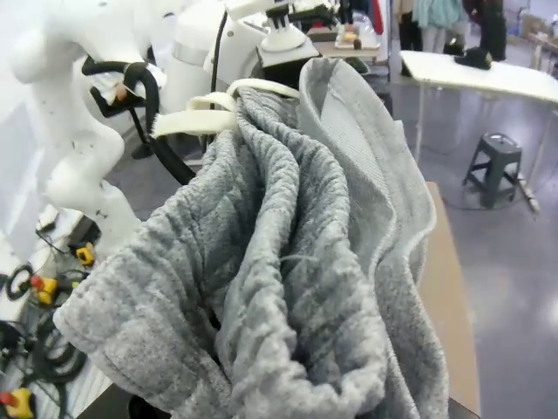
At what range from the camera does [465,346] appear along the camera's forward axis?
1.420ft

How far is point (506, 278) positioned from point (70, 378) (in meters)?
1.97

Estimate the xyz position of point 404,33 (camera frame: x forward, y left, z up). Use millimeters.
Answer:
(3075, -1467, 2163)

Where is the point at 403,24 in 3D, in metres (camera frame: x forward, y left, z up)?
(3.019, -1.451, 2.256)

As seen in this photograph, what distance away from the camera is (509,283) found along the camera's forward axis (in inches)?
54.61

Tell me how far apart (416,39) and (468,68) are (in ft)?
6.64

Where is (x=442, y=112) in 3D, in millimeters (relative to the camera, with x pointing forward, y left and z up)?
(2909, -1725, 1115)

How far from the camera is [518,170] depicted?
1.69 m

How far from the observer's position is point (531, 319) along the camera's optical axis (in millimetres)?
1200

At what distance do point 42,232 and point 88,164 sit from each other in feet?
1.72

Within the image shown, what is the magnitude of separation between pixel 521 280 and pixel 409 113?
208.5cm

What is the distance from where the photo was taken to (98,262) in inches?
33.18

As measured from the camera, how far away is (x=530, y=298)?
1283 mm

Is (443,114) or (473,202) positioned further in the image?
(443,114)

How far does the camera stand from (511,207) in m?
1.78

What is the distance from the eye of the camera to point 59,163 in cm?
60.4

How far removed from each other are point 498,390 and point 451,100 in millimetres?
3149

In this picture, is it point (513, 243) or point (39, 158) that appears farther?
point (513, 243)

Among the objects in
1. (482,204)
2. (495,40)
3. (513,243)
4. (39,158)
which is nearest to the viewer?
(39,158)

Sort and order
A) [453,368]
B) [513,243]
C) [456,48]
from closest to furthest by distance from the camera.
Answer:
[453,368]
[513,243]
[456,48]

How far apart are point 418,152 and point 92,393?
208.6cm

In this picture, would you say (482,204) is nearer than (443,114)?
Yes

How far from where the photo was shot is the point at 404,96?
10.590ft
